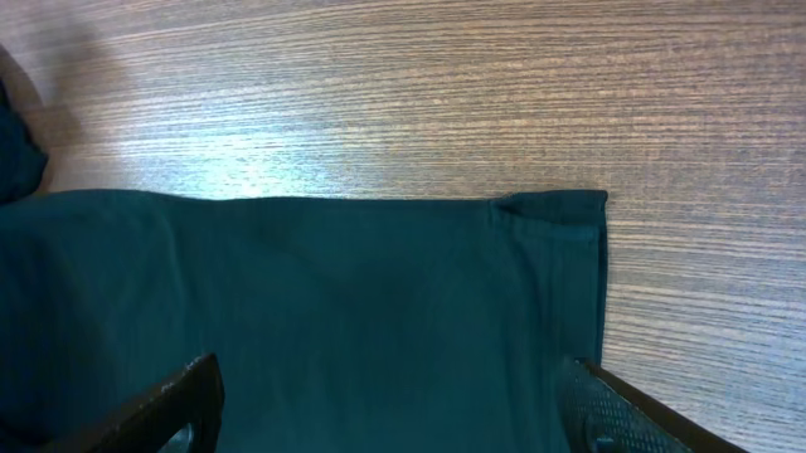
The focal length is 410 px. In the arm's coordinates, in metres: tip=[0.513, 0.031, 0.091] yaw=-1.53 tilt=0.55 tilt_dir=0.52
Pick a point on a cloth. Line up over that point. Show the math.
Cloth: at (393, 315)
Going straight down, the gripper lands at: (457, 311)
Gap right in the picture ≈ -0.031 m
Gap up in the picture ≈ -0.004 m
Picture right, in the arm's axes = (cos(yaw), sin(yaw)) = (cos(-1.53), sin(-1.53)) = (0.041, -0.999)
Picture up, in the arm's axes = (-sin(yaw), cos(yaw)) = (0.999, 0.041)
Move = gap right × picture right + gap up × picture up = -0.031 × (0.041, -0.999) + (-0.004) × (0.999, 0.041) = (-0.005, 0.031) m
New position = tip + move = (0.513, 0.031) + (-0.005, 0.031) = (0.508, 0.062) m
Length of the move = √((-0.005)² + 0.031²) = 0.031 m
Already lined up (within 0.02 m)? 0.031 ≥ 0.02, so no
